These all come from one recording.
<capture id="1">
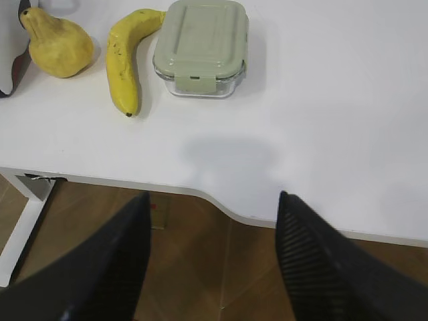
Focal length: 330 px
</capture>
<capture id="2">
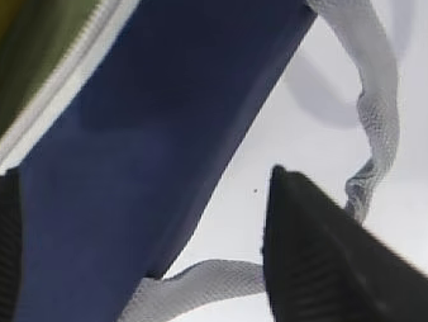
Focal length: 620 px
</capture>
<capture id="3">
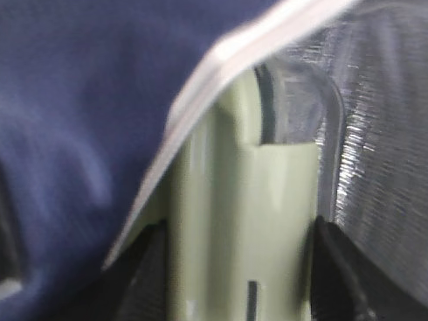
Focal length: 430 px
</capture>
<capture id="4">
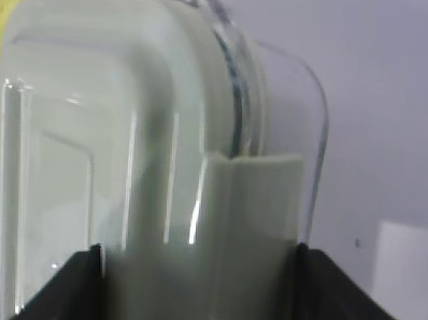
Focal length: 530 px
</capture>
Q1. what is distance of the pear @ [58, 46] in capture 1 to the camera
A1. roughly 15.4 in

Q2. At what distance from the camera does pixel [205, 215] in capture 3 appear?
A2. roughly 4.0 in

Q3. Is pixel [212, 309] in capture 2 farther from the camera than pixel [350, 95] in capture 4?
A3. yep

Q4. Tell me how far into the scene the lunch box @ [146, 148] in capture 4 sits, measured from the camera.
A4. roughly 4.2 in

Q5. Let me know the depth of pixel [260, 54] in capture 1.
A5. roughly 17.8 in

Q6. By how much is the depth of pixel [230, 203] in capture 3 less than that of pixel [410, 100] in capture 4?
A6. 1.5 in

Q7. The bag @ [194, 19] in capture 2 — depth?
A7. roughly 6.1 in

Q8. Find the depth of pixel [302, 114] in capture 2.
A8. roughly 14.5 in

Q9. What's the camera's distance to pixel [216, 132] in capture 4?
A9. roughly 3.9 in

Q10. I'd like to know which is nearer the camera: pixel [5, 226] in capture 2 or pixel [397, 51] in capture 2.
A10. pixel [5, 226] in capture 2

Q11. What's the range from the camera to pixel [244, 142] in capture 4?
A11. roughly 4.0 in

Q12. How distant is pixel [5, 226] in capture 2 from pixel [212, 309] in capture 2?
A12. roughly 10.6 in

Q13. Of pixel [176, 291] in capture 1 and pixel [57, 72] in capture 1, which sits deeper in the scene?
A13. pixel [176, 291] in capture 1

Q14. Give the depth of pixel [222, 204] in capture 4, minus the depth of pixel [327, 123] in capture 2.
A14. -10.4 in

